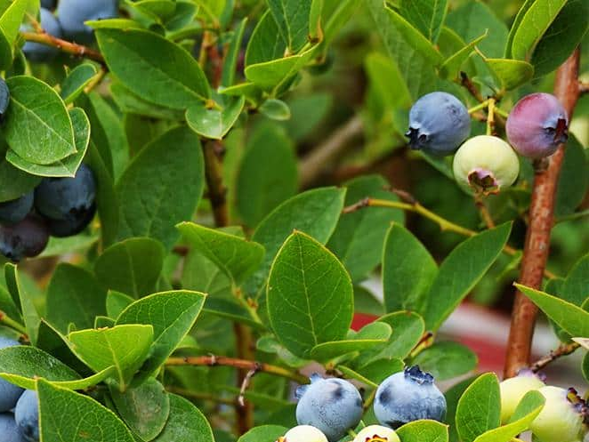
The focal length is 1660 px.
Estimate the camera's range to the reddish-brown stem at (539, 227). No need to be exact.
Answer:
37 centimetres
